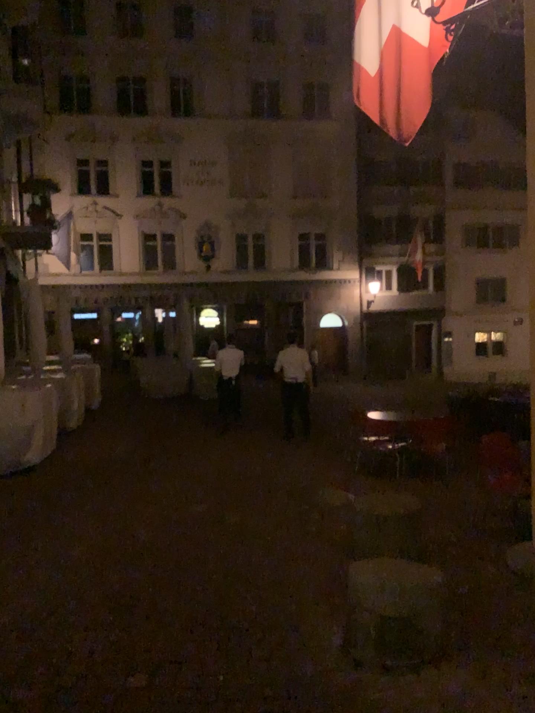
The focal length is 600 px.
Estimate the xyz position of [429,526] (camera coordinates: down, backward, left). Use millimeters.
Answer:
(1356, -4539, -1241)

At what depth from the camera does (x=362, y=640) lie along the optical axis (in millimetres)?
2898

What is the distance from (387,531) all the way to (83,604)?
6.77 feet

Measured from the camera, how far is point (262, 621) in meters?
3.37

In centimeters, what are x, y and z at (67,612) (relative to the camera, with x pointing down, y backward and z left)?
(151, -340, 114)

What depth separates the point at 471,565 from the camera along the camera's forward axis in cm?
405

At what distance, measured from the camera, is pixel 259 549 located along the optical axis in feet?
14.4

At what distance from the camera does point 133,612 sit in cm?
343

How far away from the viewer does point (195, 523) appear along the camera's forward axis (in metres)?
4.83

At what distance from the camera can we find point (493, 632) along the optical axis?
3.15 meters

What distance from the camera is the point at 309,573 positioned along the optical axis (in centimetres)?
401

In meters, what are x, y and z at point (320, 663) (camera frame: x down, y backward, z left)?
(1.55, -2.94, -0.27)

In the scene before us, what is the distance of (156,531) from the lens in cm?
464

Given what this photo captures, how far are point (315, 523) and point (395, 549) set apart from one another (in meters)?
0.93
